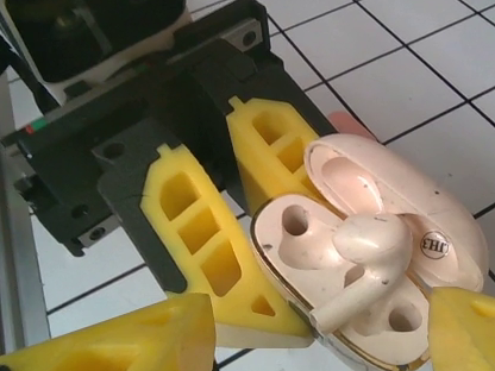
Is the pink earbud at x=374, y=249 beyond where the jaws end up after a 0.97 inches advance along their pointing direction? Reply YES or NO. NO
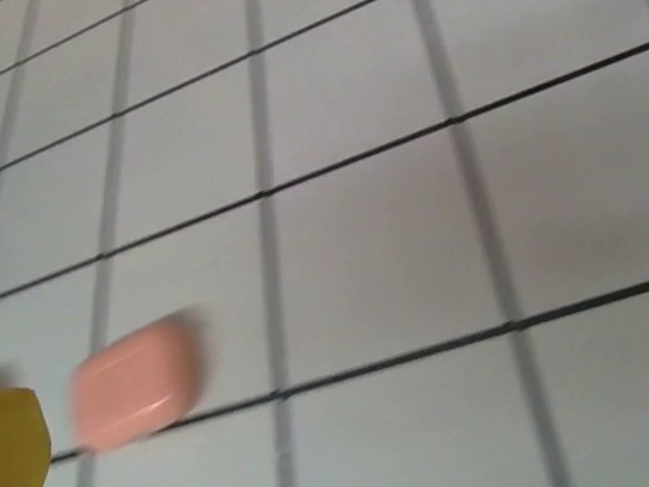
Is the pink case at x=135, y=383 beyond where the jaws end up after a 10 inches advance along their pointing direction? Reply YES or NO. NO
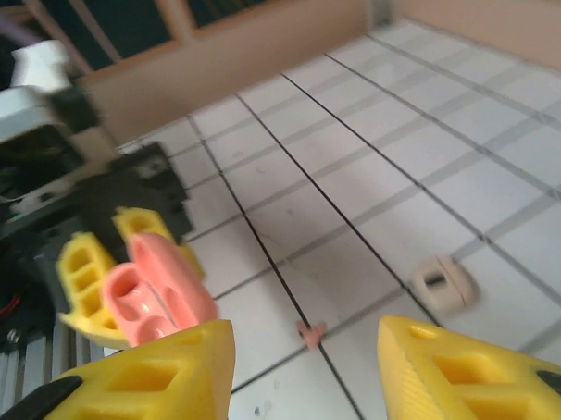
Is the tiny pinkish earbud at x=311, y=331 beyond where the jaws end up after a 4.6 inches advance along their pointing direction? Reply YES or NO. YES
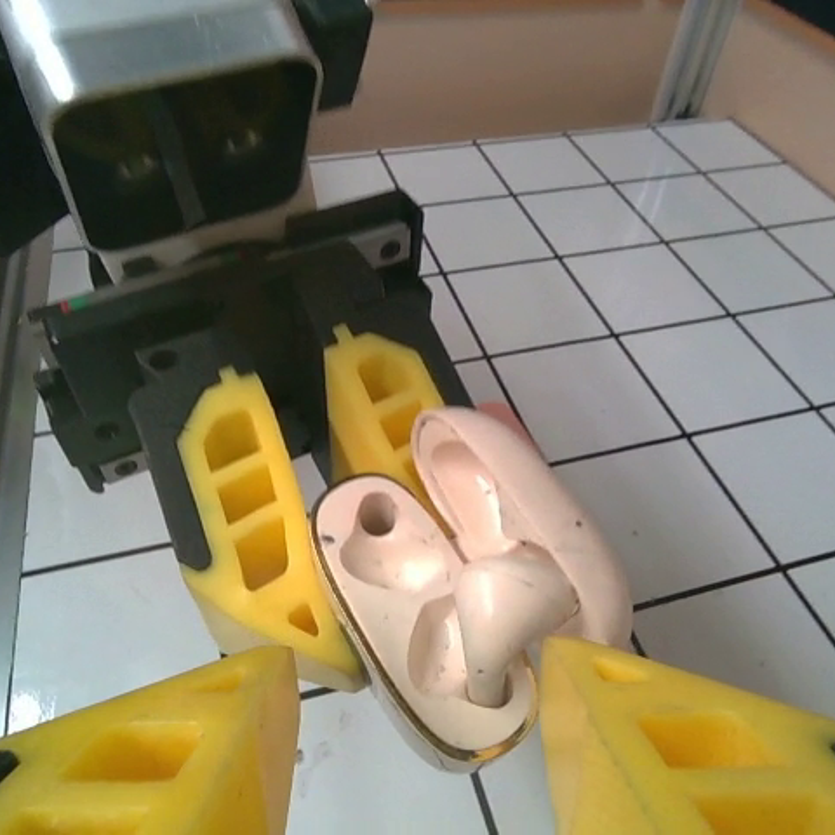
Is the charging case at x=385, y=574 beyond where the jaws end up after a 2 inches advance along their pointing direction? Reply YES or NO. NO
